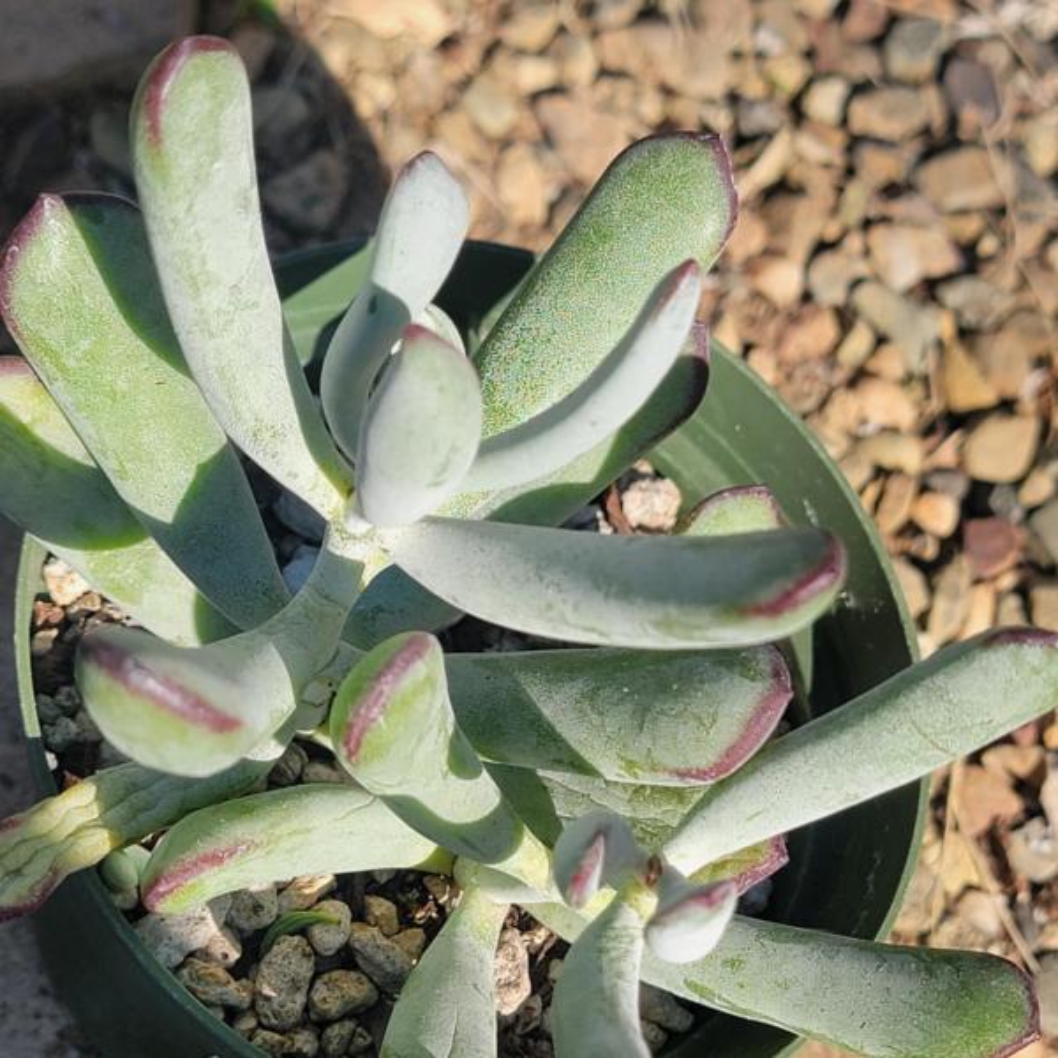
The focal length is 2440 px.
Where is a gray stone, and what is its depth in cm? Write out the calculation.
Location: (284, 983)
Edge pixels: (274, 1028), (295, 937)
Size in pixels = √((295 - 274)² + (1028 - 937)²) = 93 px
Real size ≈ 1.2 cm
Distance from the camera = focal length × real size / size in pixels = 2440 × 1.2 / 93 = 31.5 cm
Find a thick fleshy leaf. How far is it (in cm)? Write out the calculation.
Location: (226, 263)
Edge pixels: (166, 48), (321, 514)
Size in pixels = √((321 - 166)² + (514 - 48)²) = 491 px
Real size ≈ 5.3 cm
Distance from the camera = focal length × real size / size in pixels = 2440 × 5.3 / 491 = 26.3 cm
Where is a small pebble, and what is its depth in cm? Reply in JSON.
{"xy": [341, 995], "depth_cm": 32.0}
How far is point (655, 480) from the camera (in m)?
0.369
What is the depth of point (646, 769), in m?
0.279
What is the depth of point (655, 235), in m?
0.303
